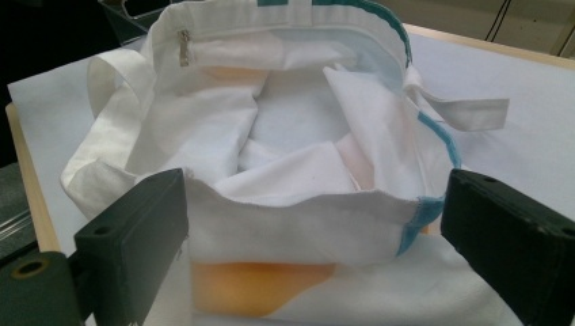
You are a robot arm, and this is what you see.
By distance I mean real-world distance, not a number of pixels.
Distance from the spot at pixel (98, 61) to the spot at pixel (469, 212)? 26.2 centimetres.
Distance from the spot at pixel (525, 242) to the spot at pixel (346, 224)? 9.2 centimetres.
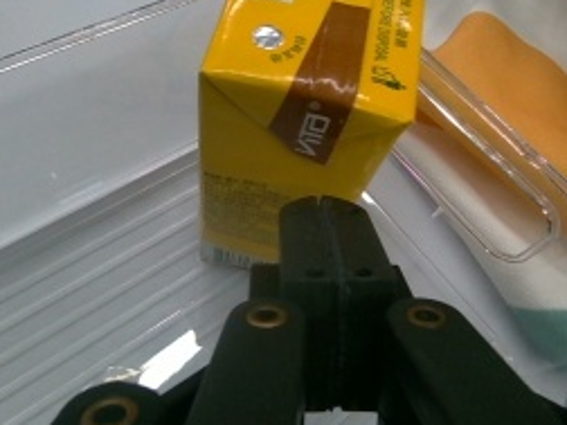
Distance from the spot at pixel (190, 365) to the spot at pixel (248, 210)? 7.3 centimetres.
Distance from the spot at pixel (205, 39) to the spot at pixel (511, 284)? 18.1 centimetres.
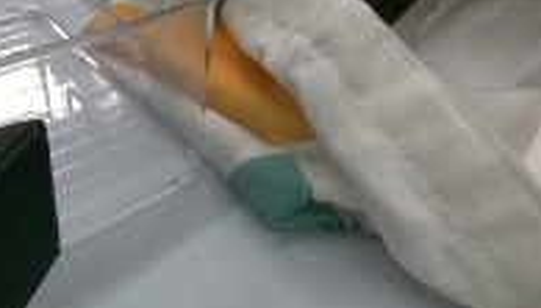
Distance from the spot at pixel (195, 65) to the spot at pixel (337, 131)? 5.0 centimetres.
Distance from the spot at pixel (337, 190) to the spot at pixel (178, 151)? 5.9 centimetres.
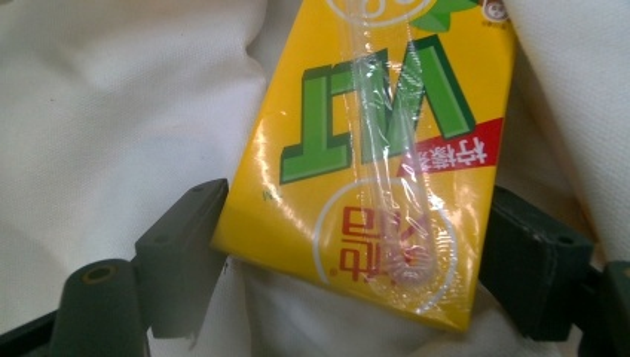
Distance from the spot at pixel (474, 243) to the spot at pixel (556, 188)? 5.0 centimetres.
Distance from the spot at pixel (141, 299) to the spot at pixel (617, 103)? 11.0 centimetres.
